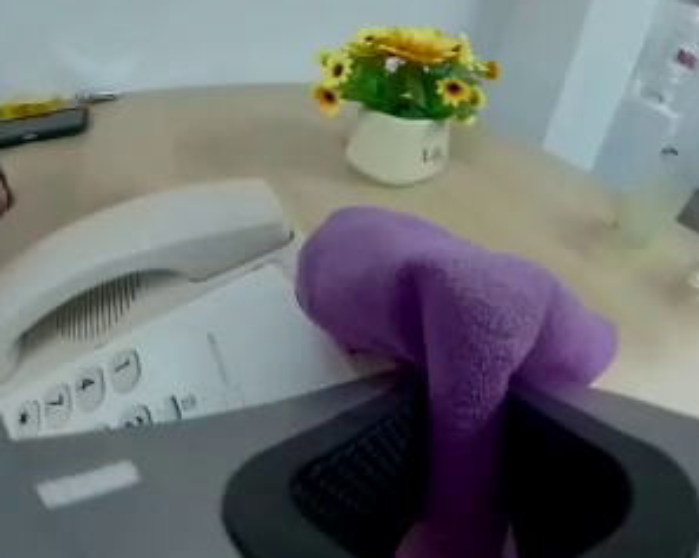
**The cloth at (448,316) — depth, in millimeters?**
98 millimeters

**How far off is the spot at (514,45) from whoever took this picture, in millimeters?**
808 millimeters

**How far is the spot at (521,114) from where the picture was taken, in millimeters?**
877 millimeters

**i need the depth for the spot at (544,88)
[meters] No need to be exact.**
0.78 meters

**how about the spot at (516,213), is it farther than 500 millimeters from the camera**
no

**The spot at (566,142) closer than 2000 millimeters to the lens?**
yes

